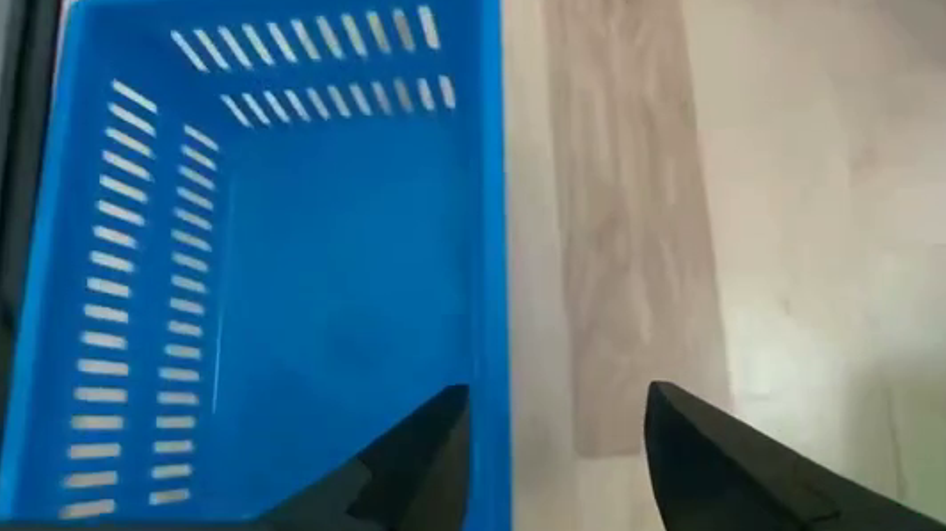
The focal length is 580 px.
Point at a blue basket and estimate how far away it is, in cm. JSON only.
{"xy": [267, 274], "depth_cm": 19.5}
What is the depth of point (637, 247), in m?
0.182
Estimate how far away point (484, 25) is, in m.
0.137
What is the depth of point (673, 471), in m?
0.090
